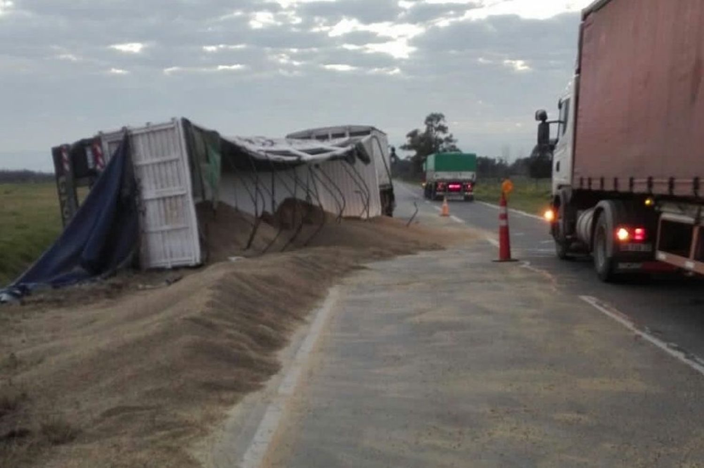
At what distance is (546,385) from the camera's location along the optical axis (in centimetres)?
845

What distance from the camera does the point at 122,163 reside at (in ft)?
59.5

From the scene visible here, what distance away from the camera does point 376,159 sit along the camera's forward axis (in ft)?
111

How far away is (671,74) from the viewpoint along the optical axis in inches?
476

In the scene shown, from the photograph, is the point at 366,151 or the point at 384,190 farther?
the point at 384,190

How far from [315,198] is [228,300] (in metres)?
13.8

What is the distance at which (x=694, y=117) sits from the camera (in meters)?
11.2

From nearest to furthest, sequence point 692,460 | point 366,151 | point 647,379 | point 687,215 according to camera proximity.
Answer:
point 692,460, point 647,379, point 687,215, point 366,151

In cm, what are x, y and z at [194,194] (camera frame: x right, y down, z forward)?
(-274, -68, 1817)

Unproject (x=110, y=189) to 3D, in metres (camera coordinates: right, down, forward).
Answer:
(-4.20, -0.78, 18.22)

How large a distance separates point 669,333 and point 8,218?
2759 cm

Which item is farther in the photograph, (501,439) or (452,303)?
(452,303)

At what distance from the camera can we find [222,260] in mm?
18750

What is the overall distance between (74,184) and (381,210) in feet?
46.6

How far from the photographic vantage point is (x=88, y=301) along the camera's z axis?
15.0 m

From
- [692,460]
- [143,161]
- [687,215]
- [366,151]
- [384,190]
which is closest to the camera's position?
[692,460]

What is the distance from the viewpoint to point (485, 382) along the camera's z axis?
861 centimetres

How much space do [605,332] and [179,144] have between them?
9.17 meters

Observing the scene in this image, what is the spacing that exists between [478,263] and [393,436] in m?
12.8

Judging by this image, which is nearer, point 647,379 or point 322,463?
point 322,463

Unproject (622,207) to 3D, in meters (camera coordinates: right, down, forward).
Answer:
(3.89, -0.38, 15.09)

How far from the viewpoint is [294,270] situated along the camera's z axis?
16438mm

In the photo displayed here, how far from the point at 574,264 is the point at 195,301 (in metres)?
9.73
